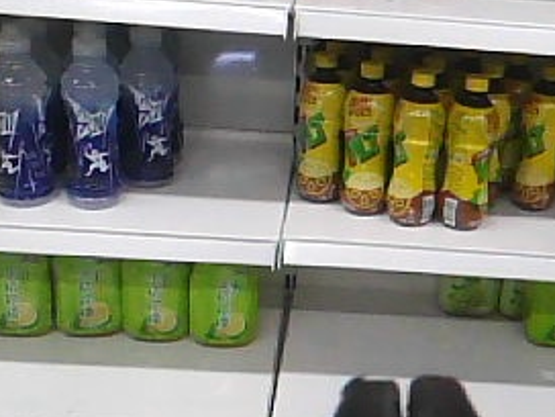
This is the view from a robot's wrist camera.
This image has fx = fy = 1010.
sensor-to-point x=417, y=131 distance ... 1.3m
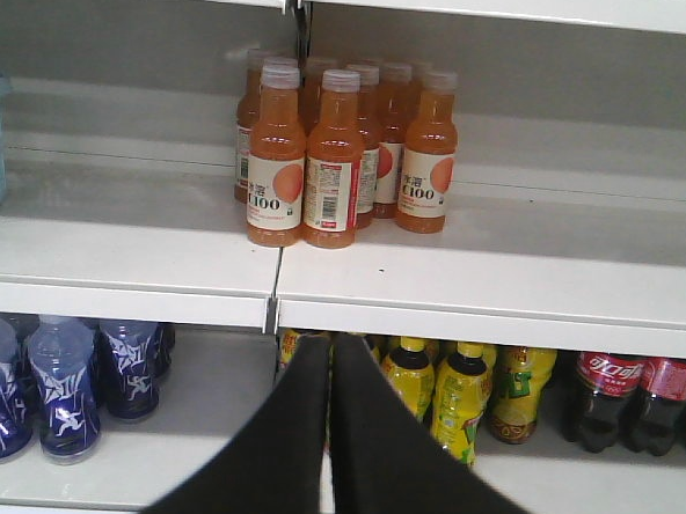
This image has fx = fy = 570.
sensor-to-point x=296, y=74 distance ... 0.6m
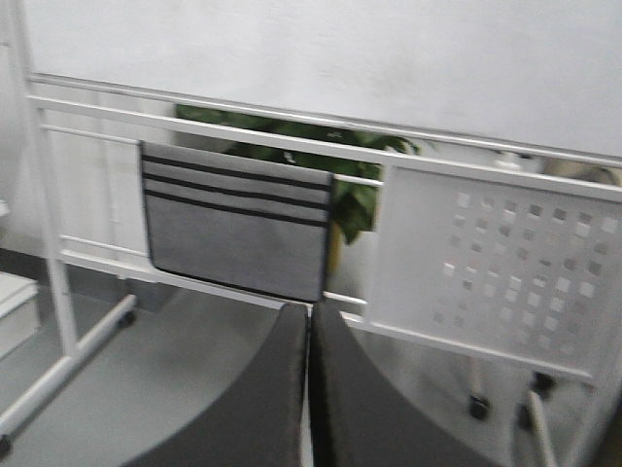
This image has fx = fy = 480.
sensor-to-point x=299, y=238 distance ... 0.9m
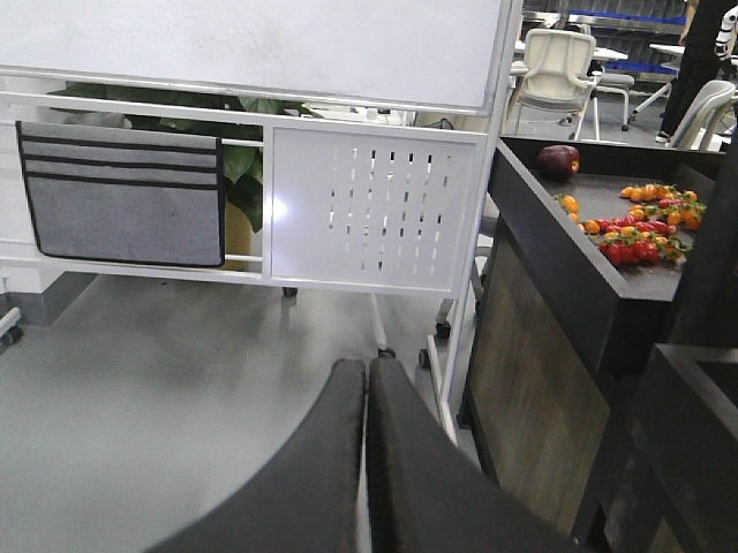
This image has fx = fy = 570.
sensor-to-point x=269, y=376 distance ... 1.6m
